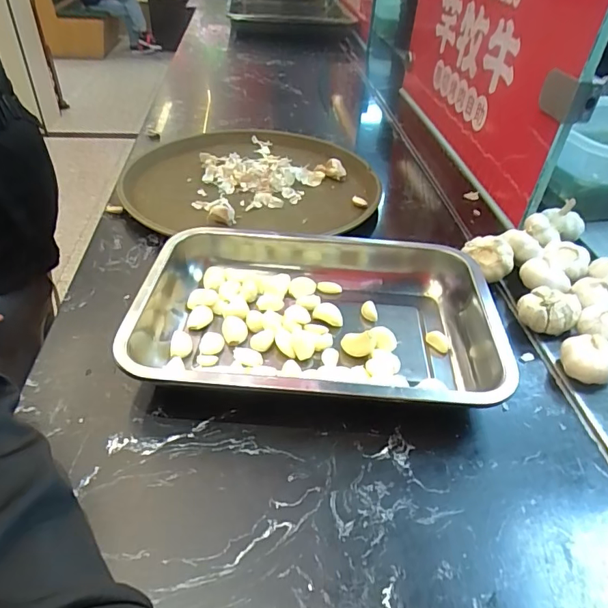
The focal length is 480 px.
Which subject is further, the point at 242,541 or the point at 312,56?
the point at 312,56

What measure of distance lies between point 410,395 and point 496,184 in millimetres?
377

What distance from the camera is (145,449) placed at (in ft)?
1.155

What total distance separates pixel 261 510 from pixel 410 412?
0.142m

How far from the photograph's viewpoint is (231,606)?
0.913 ft

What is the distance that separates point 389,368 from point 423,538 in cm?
14.0

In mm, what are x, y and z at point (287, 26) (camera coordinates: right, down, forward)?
(-22, -388, 684)

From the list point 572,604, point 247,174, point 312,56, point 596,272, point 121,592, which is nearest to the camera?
point 121,592

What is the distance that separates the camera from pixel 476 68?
0.621m

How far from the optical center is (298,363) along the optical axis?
42.1 cm

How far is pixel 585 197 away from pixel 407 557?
470mm

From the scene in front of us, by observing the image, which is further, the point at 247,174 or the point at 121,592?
the point at 247,174

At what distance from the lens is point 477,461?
1.174 ft

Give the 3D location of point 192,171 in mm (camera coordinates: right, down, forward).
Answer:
(-141, -167, 615)

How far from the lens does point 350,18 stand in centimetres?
74.4

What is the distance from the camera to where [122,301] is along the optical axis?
46.2 cm

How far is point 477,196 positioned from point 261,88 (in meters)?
0.358

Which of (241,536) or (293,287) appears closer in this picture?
(241,536)

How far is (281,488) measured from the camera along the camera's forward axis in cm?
33.7

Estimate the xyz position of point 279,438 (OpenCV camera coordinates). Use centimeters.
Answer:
(-1.9, 10.3, 36.8)

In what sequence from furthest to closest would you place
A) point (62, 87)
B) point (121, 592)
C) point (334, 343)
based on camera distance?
point (62, 87) → point (334, 343) → point (121, 592)

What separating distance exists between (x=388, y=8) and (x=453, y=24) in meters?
0.197

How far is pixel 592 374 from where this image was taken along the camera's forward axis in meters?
0.393
